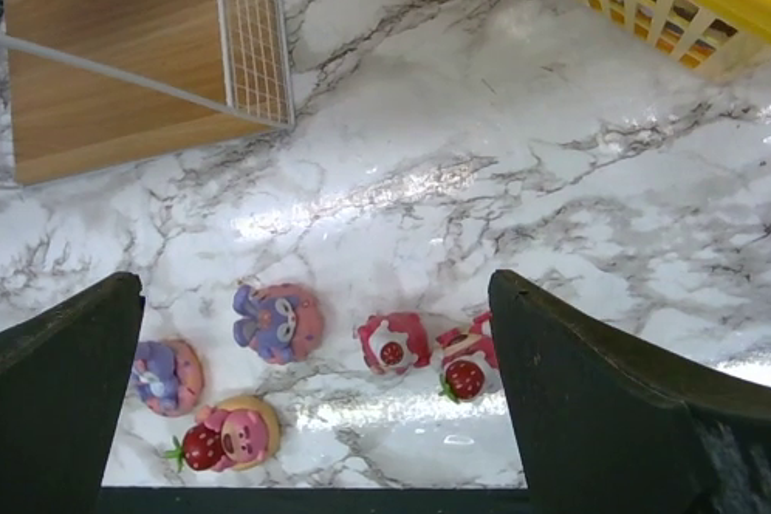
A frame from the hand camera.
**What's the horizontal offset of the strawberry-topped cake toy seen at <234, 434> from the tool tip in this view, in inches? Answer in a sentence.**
Taken left-right from the claw, the strawberry-topped cake toy seen at <234, 434> is located 2.6 inches to the left.

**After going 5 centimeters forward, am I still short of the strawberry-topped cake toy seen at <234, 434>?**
yes

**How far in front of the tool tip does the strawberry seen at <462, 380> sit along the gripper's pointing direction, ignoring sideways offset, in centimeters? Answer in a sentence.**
Depth-wise, along the approach, the strawberry seen at <462, 380> lies in front of the fingers by 5.6 centimeters.

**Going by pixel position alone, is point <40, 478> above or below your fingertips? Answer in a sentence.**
Point <40, 478> appears below the fingertips in the frame.

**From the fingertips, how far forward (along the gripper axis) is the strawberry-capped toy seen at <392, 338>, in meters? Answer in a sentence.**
Along where the gripper points, the separation between its tips and the strawberry-capped toy seen at <392, 338> is 0.089 meters.

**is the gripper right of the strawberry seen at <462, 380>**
no

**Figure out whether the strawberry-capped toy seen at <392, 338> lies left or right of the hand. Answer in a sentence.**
In the photo, the strawberry-capped toy seen at <392, 338> is found to the right of the gripper.

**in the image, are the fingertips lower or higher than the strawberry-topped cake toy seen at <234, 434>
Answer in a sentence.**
In the image, the fingertips appear higher than the strawberry-topped cake toy seen at <234, 434>.

